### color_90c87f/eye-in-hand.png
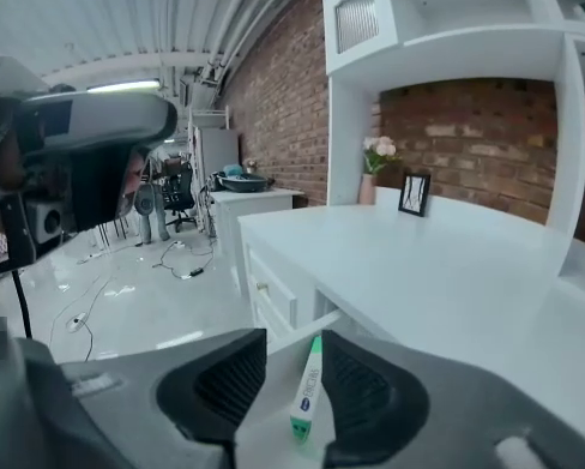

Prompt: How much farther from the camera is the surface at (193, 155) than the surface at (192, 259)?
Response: 28 inches

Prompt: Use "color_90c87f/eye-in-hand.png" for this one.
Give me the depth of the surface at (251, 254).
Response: 20 inches

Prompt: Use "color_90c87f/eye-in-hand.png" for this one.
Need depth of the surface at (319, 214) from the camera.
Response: 23 inches

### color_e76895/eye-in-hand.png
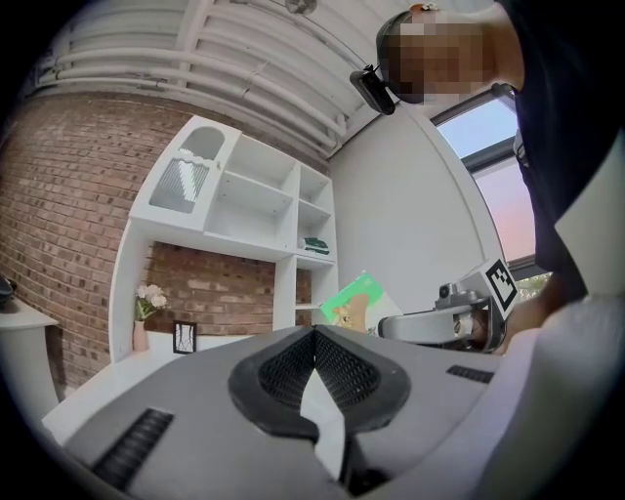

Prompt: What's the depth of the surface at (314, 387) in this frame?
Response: 19 inches

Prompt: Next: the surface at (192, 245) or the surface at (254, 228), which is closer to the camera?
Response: the surface at (192, 245)

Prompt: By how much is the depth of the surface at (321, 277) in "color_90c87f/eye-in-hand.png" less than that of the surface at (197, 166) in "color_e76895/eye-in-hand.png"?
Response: 11 inches

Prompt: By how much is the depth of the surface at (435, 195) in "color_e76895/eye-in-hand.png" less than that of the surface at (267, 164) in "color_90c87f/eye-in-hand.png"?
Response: 45 inches

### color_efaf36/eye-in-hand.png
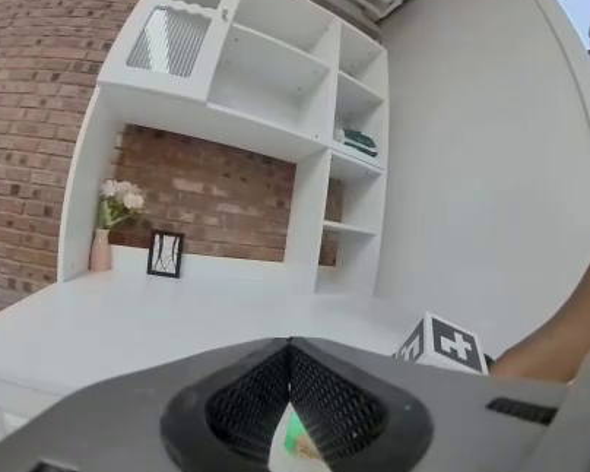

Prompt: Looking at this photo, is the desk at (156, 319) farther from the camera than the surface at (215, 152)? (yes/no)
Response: no

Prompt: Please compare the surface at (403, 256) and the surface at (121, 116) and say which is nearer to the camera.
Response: the surface at (121, 116)

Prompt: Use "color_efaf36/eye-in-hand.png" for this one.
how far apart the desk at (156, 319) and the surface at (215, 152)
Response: 27 inches

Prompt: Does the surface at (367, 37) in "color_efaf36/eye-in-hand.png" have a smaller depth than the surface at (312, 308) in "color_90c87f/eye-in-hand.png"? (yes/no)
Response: no

